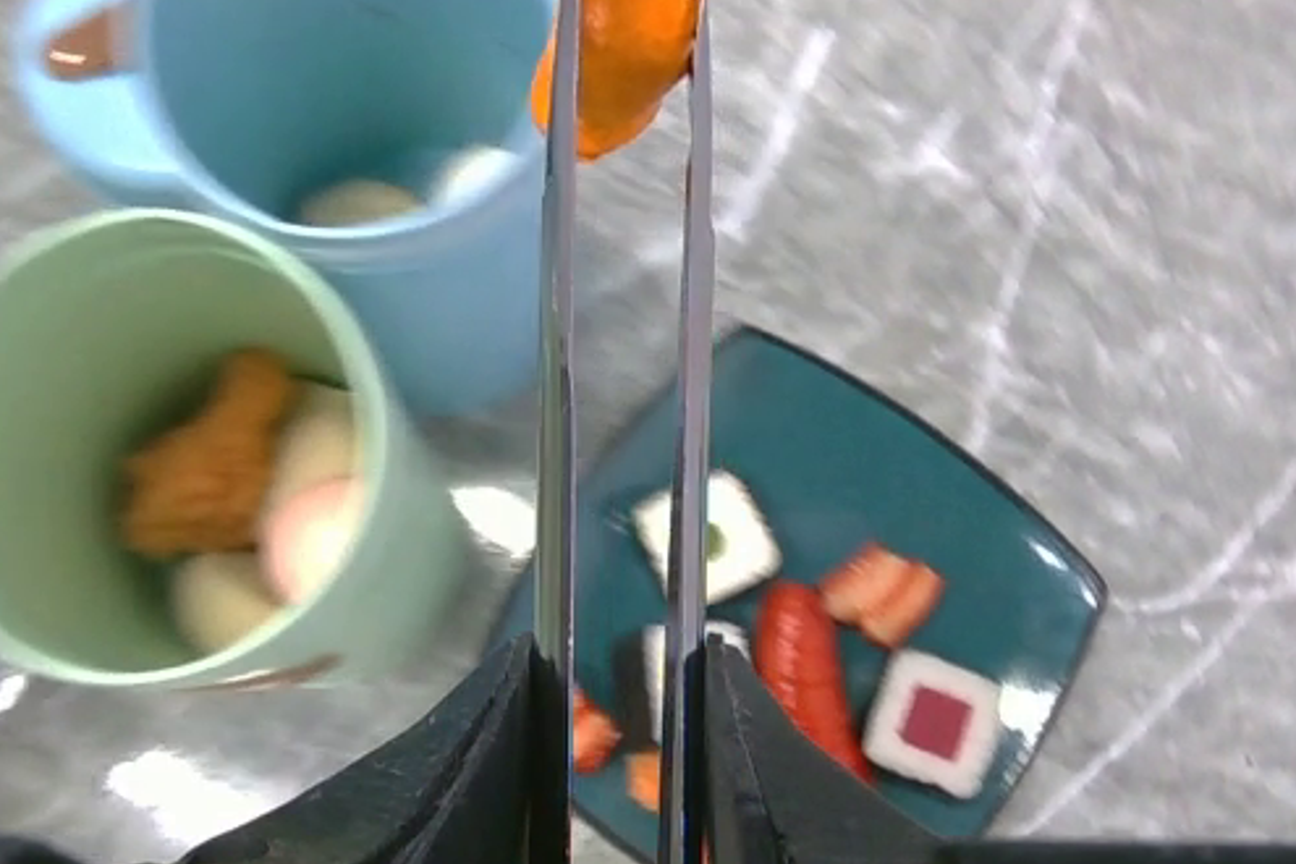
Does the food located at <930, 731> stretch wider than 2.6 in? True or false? false
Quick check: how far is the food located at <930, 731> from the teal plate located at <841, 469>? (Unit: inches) 3.9 in
